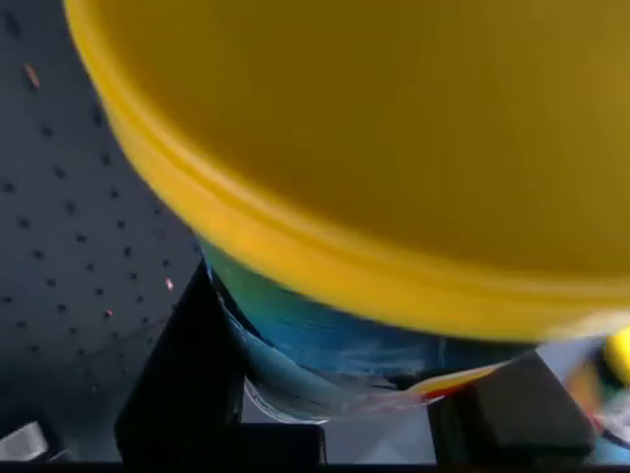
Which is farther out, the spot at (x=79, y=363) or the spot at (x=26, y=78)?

the spot at (x=79, y=363)

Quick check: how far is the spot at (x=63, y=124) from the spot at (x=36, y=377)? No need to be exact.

171 mm

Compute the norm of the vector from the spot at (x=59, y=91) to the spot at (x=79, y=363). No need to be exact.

184 mm

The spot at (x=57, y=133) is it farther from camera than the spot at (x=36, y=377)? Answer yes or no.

no

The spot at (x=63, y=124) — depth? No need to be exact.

173 mm

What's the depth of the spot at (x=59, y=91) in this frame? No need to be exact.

164 mm

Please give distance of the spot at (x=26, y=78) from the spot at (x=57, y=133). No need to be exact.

25 mm

